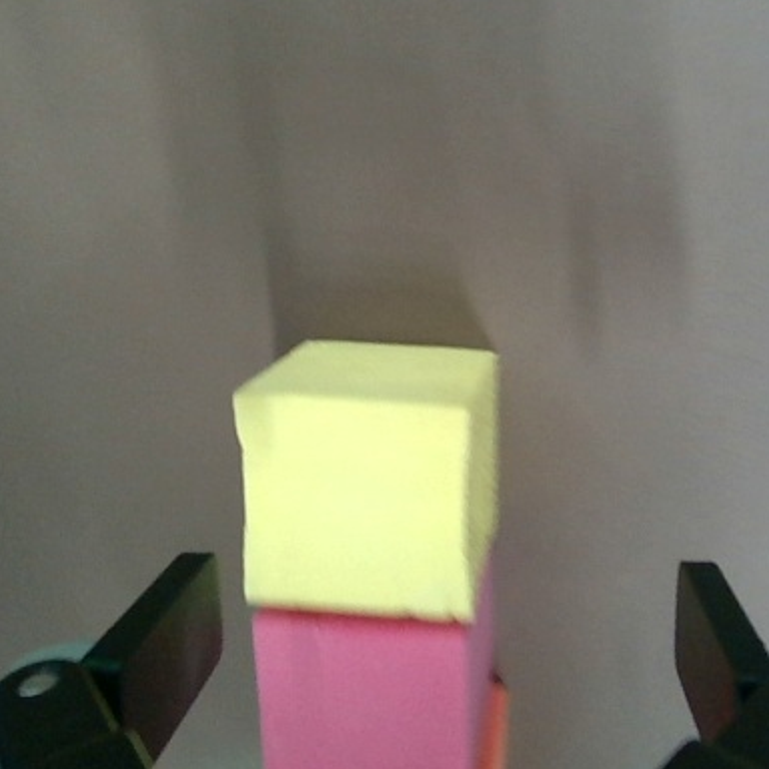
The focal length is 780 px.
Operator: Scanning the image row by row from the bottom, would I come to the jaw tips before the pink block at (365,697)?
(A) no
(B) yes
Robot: (A) no
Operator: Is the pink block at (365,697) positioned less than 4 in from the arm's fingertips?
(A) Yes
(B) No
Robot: (A) Yes
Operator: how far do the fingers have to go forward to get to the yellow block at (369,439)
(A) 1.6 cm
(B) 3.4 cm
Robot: (B) 3.4 cm
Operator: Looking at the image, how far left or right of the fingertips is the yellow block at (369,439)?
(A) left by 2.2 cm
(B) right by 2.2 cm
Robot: (A) left by 2.2 cm
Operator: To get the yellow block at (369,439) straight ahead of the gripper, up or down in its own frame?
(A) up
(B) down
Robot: (A) up
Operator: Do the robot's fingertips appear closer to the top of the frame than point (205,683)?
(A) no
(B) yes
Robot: (B) yes
